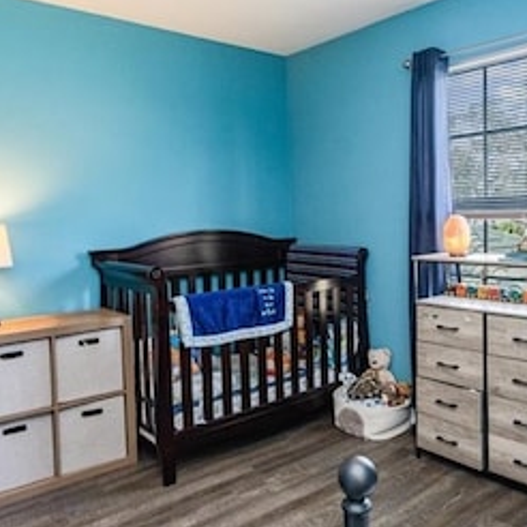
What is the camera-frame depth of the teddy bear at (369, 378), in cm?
338.1
